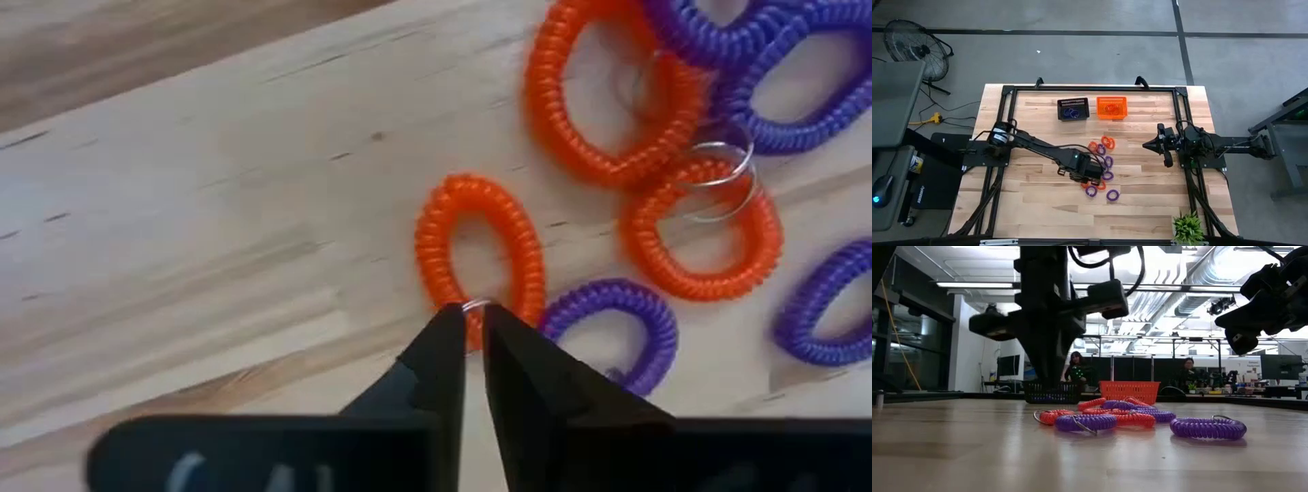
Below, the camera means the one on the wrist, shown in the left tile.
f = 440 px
Compute the distance between the fingertips and the orange keychain at (470, 254). 3.1cm from the fingertips.
